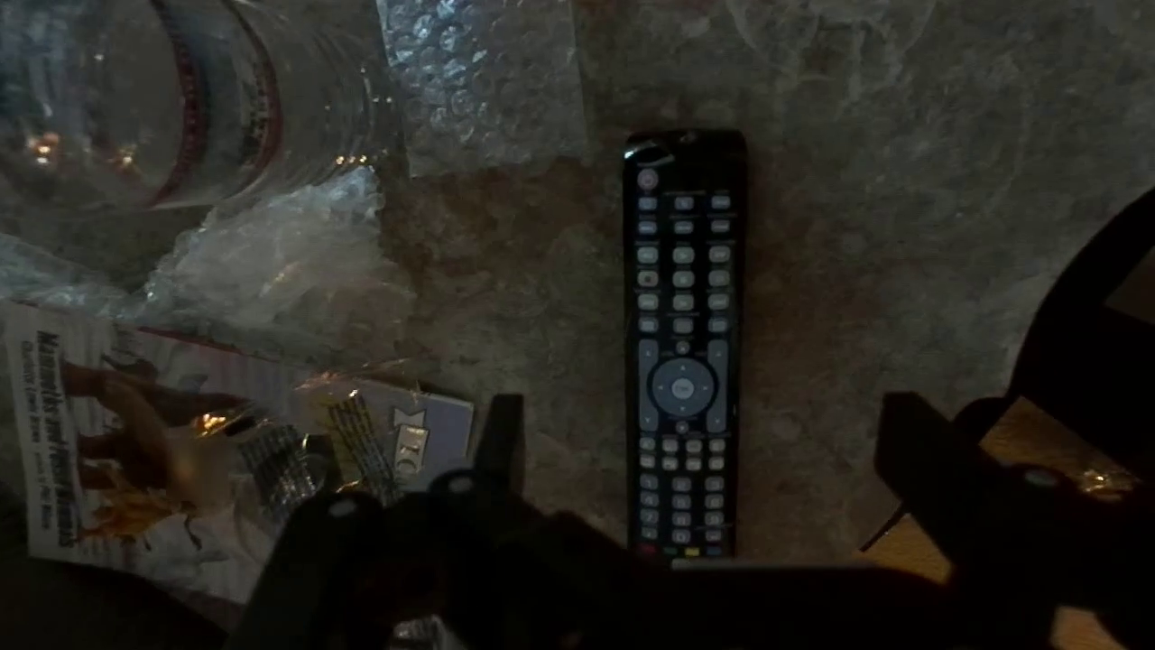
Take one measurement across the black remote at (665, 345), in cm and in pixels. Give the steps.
Physical size ≈ 4.5 cm
Edges: (626, 345), (739, 345)
Size in pixels = 739 - 626 = 113 px
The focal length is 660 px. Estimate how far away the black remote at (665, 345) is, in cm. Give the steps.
Depth = focal length · physical size / size in pixels = 660 · 4.5 / 113 = 26.3 cm
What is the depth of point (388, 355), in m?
0.312
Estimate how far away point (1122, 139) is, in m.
0.253
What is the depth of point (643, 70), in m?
0.269
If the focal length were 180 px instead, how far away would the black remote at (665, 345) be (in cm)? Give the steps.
Depth = focal length · physical size / size in pixels = 180 · 4.5 / 113 = 7.2 cm
